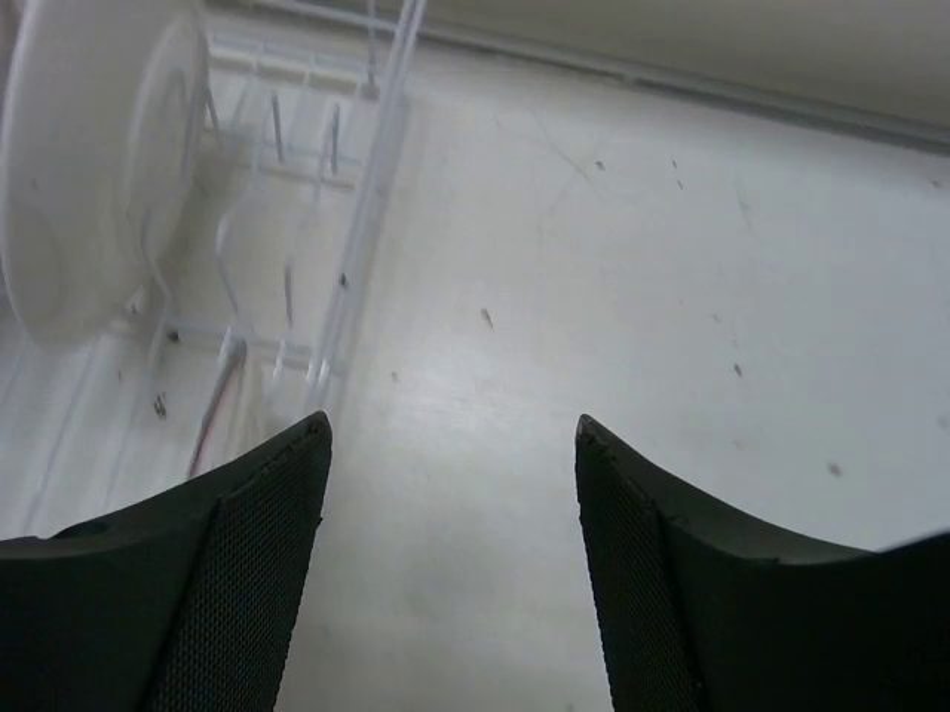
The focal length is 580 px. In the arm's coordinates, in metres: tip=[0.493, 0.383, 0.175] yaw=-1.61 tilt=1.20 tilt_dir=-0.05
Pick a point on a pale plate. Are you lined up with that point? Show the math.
Pale plate: pixel (97, 165)
Where the gripper would land if lowered straight down: (449, 490)
Error right in the picture ~ -0.123 m
Error up in the picture ~ 0.093 m
Picture right, in the arm's axes = (cos(yaw), sin(yaw)) = (cos(-1.61), sin(-1.61)) = (-0.039, -0.999)
Picture up, in the arm's axes = (-sin(yaw), cos(yaw)) = (0.999, -0.039)
Move = error right * picture right + error up * picture up = -0.123 * (-0.039, -0.999) + 0.093 * (0.999, -0.039) = (0.098, 0.119) m
Goal = tip + move = (0.493, 0.383) + (0.098, 0.119) = (0.591, 0.502) m
Distance to move = sqrt(0.098**2 + 0.119**2) = 0.154 m
Lined up (within 0.02 m)? 0.154 >= 0.02, so no
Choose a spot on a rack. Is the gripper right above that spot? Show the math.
Rack: pixel (379, 178)
Where the gripper would land if lowered straight down: (449, 490)
Error right in the picture ~ -0.046 m
Error up in the picture ~ 0.176 m
Picture right, in the arm's axes = (cos(yaw), sin(yaw)) = (cos(-1.61), sin(-1.61)) = (-0.039, -0.999)
Picture up, in the arm's axes = (-sin(yaw), cos(yaw)) = (0.999, -0.039)
Move = error right * picture right + error up * picture up = -0.046 * (-0.039, -0.999) + 0.176 * (0.999, -0.039) = (0.178, 0.039) m
Goal = tip + move = (0.493, 0.383) + (0.178, 0.039) = (0.671, 0.422) m
Distance to move = sqrt(0.178**2 + 0.039**2) = 0.182 m
Lined up (within 0.02 m)? 0.182 >= 0.02, so no
